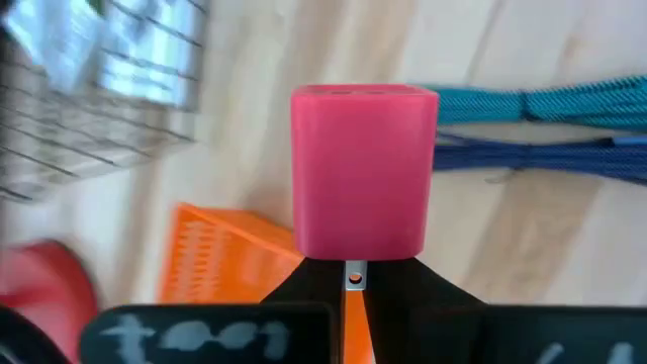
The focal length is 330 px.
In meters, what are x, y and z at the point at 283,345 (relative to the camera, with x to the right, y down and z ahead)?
(-0.005, 0.018, 0.036)

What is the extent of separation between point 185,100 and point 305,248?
0.777ft

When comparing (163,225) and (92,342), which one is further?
(163,225)

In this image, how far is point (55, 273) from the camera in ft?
1.09

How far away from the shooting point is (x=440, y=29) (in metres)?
0.21

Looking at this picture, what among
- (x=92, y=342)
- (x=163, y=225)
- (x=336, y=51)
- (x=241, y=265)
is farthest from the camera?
(x=163, y=225)

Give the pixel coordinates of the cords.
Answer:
[538,104]

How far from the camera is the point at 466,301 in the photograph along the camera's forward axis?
61 millimetres

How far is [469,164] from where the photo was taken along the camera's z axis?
7.79 inches

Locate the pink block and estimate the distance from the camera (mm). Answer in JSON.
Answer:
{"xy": [365, 173], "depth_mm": 72}

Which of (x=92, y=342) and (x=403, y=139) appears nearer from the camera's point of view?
(x=92, y=342)

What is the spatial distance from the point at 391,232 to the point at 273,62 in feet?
0.68

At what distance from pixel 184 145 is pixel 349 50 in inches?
6.37

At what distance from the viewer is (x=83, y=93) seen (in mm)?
319

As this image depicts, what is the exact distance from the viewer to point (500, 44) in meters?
0.20

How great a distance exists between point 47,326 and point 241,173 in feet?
0.91

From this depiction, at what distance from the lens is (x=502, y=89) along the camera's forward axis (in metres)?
0.20

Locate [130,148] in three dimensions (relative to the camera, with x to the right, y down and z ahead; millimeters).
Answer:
(-182, -35, 304)

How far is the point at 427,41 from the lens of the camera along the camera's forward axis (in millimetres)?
210
